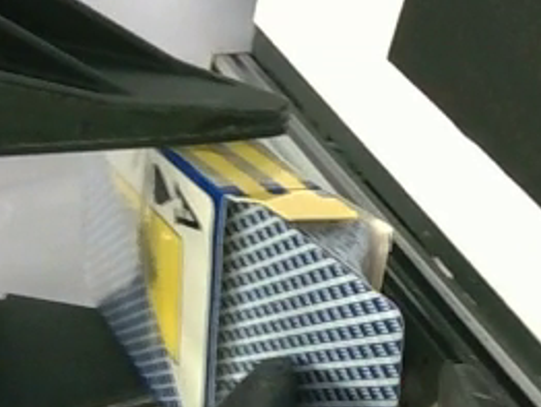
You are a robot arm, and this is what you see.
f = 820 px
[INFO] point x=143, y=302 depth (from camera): 19.7 cm
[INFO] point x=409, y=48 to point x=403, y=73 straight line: 1.5 cm
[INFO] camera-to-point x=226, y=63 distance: 69.3 cm
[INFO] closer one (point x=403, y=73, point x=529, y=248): point x=529, y=248
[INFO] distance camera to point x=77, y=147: 16.6 cm
